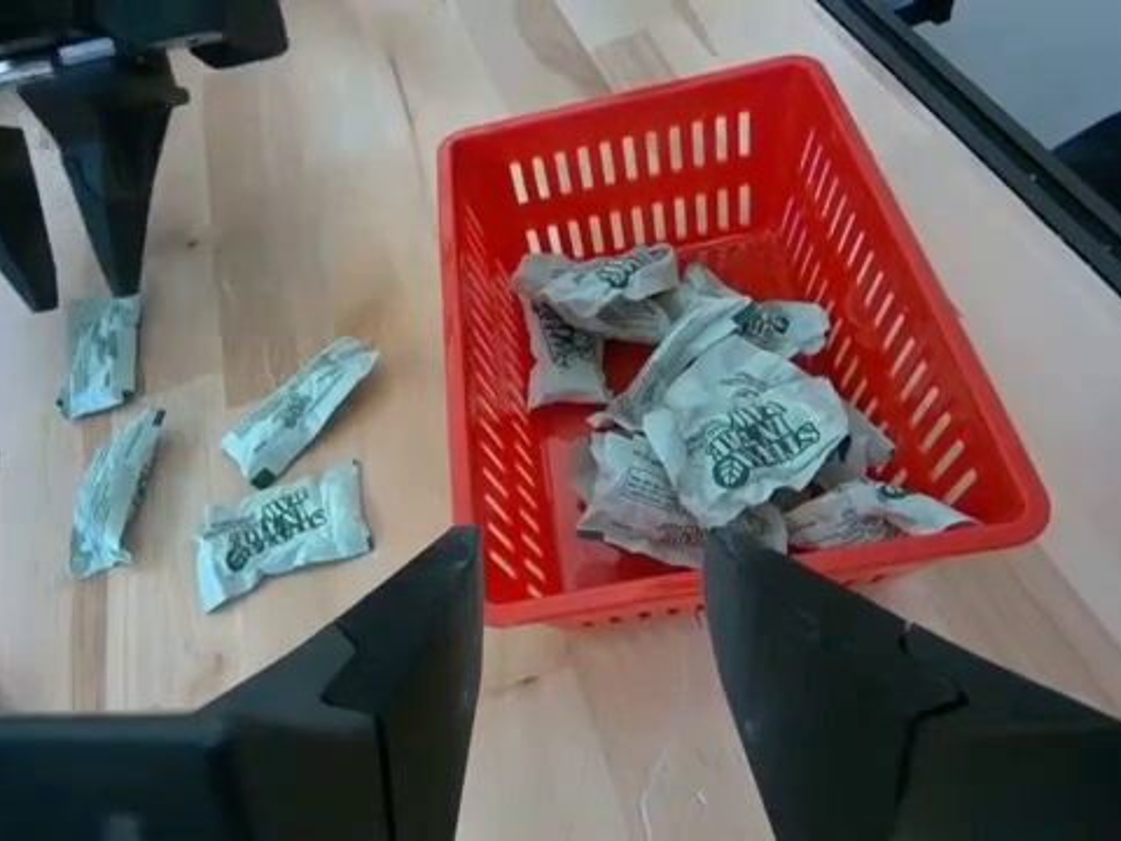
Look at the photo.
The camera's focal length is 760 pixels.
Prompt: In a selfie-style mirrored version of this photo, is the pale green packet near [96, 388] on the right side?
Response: yes

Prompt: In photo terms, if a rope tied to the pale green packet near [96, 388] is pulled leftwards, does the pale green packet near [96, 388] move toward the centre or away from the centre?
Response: away from the centre

